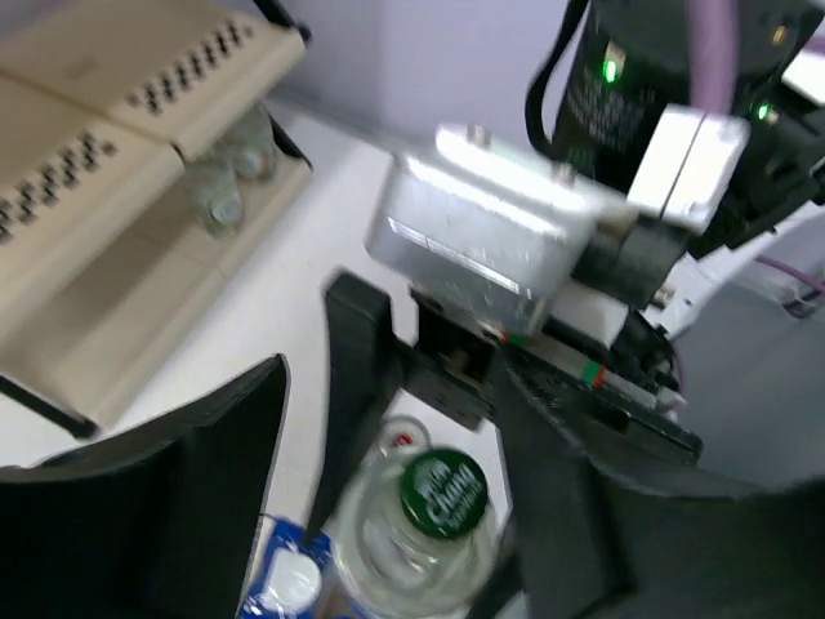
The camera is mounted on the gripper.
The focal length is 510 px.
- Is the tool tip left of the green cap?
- Yep
